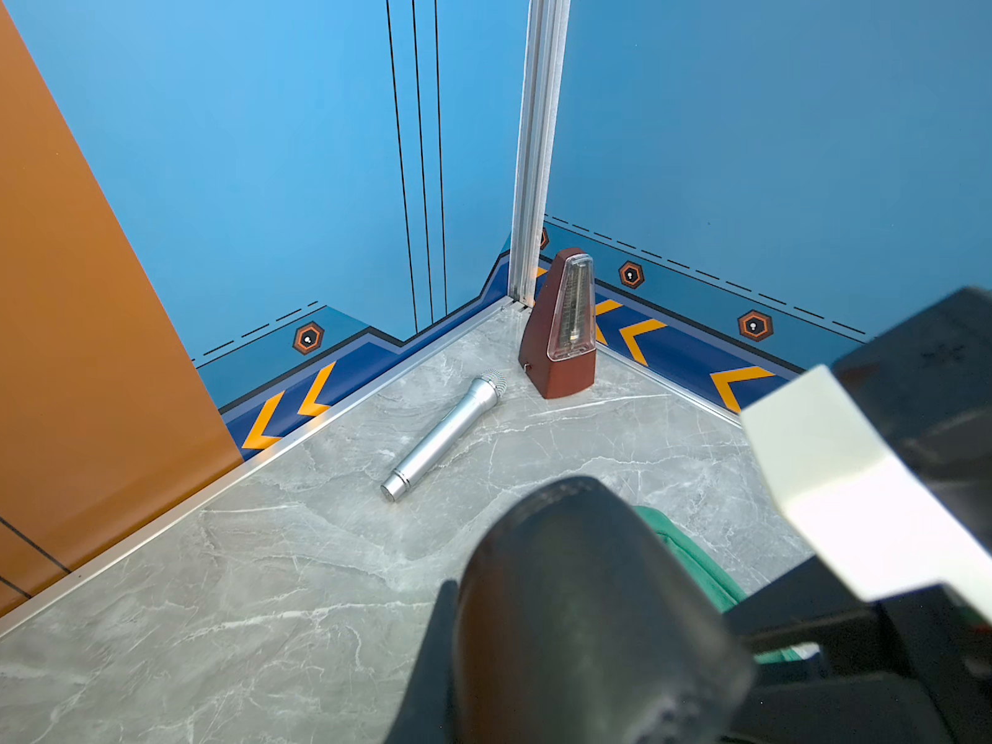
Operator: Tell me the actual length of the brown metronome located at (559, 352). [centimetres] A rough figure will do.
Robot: 20
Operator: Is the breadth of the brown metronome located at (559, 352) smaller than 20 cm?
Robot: Yes.
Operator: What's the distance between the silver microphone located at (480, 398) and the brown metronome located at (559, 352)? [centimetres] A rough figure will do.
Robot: 14
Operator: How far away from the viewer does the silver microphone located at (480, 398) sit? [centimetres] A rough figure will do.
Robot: 60
